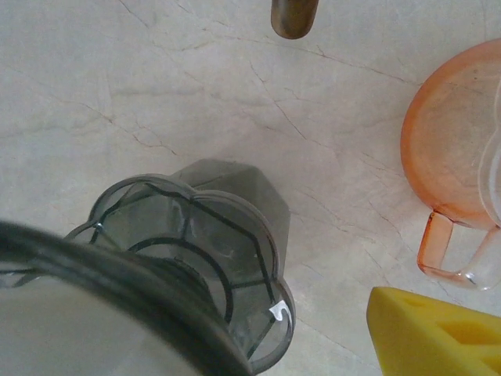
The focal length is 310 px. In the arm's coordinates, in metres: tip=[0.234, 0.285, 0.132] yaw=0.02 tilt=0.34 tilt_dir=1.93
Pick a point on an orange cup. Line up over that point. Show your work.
Orange cup: at (446, 149)
Where the gripper would land: (261, 260)
Gap right in the picture ~ 0.105 m
Gap up in the picture ~ 0.044 m
Picture right, in the arm's axes = (cos(yaw), sin(yaw)) = (cos(0.02), sin(0.02)) = (1.000, 0.020)
Picture up, in the arm's axes = (-sin(yaw), cos(yaw)) = (-0.020, 1.000)
Move = gap right * picture right + gap up * picture up = 0.105 * (1.000, 0.020) + 0.044 * (-0.020, 1.000) = (0.104, 0.046) m
New position = tip + move = (0.234, 0.285) + (0.104, 0.046) = (0.338, 0.331) m
Distance to move = sqrt(0.104**2 + 0.046**2) = 0.114 m
Lined up before the move (within 0.02 m)? 0.114 >= 0.02, so no
